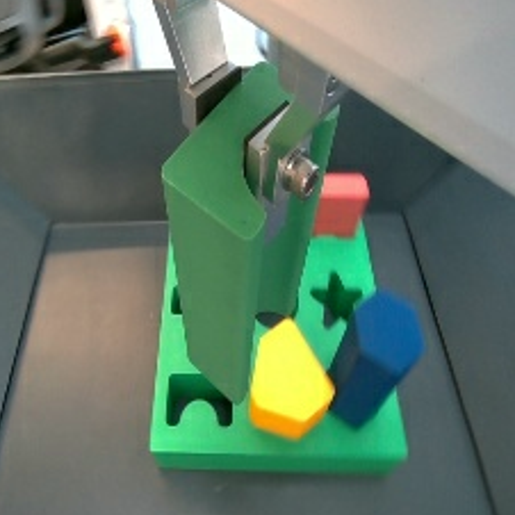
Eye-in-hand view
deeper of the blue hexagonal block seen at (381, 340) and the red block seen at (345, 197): The red block.
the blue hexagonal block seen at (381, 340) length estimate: 0.093 m.
